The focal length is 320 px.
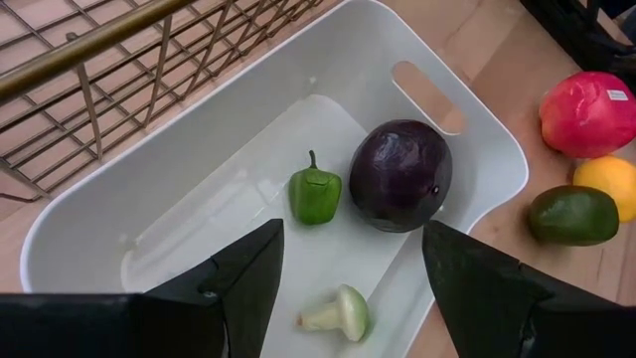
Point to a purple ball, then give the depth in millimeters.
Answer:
[399, 174], 175 millimeters

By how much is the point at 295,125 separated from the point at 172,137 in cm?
11.2

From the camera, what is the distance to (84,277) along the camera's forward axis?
0.368ft

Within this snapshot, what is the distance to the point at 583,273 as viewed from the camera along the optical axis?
29.2 cm

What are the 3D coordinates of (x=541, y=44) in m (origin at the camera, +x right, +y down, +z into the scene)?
(0.274, -0.171, 0.395)

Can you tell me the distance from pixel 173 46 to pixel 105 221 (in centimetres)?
13.7

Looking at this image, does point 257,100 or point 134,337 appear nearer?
point 134,337

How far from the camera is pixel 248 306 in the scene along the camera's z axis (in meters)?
0.08

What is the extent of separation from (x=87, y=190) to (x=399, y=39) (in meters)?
0.17

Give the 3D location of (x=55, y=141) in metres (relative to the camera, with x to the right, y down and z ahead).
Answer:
(-0.139, -0.021, 0.166)

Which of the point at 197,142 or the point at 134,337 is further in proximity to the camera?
the point at 197,142

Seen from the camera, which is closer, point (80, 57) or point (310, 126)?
point (80, 57)

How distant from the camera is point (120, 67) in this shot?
0.624ft

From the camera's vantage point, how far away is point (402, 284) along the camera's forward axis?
7.55 inches

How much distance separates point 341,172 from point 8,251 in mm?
179

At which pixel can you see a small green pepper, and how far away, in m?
(315,194), 0.185 m

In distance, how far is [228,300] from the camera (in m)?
0.07

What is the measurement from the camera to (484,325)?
0.07 metres

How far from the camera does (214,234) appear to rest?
7.09 inches
